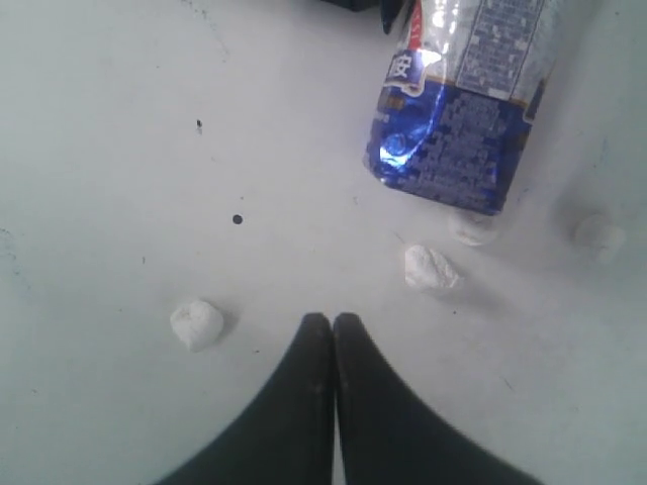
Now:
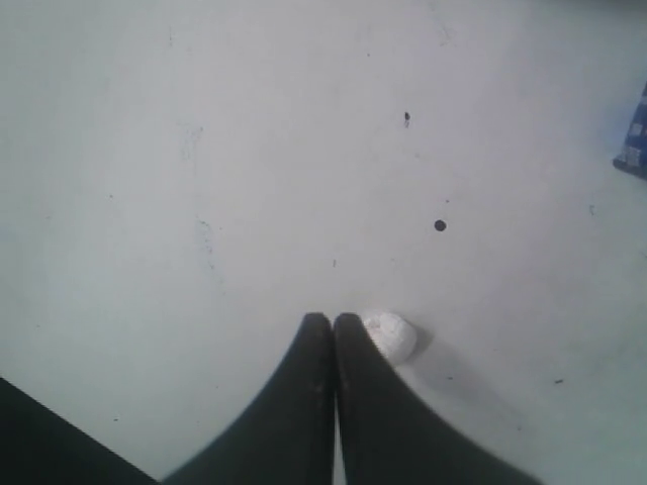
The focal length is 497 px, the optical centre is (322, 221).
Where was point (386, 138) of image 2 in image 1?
[182, 144]
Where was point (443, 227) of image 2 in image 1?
[240, 221]
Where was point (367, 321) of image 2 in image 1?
[177, 311]
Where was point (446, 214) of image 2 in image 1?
[242, 209]
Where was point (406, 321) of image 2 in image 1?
[213, 306]
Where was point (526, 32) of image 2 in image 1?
[291, 55]
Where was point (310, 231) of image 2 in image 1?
[117, 232]
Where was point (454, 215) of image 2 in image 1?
[249, 209]
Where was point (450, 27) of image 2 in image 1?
[229, 47]
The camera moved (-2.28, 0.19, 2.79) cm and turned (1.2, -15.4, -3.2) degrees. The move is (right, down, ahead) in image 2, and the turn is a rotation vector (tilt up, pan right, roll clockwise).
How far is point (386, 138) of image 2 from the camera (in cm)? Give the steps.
In image 1: (182, 144)
Lens distortion: small
Corrected for the turn = (182, 144) rotated by (-1.2, 15.4, 3.2) degrees = (323, 154)
Disparity in x = 323 - 386 = -63 px
Pixels from centre = 323 - 322 = 1 px
Depth = (focal length * move right - pixels from centre * move ahead) / disparity = (497 * (-2.28) - 1 * 2.79) / (-63) = (-1133.16 - 2.79) / (-63) = -1135.95 / (-63) = 18.0 cm
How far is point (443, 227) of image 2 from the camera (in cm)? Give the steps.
In image 1: (240, 221)
Lens distortion: small
Corrected for the turn = (240, 221) rotated by (-1.2, 15.4, 3.2) degrees = (374, 231)
Disparity in x = 374 - 443 = -69 px
Pixels from centre = 374 - 322 = 52 px
Depth = (focal length * move right - pixels from centre * move ahead) / disparity = (497 * (-2.28) - 52 * 2.79) / (-69) = (-1133.16 - 145.08) / (-69) = -1278.24 / (-69) = 18.5 cm
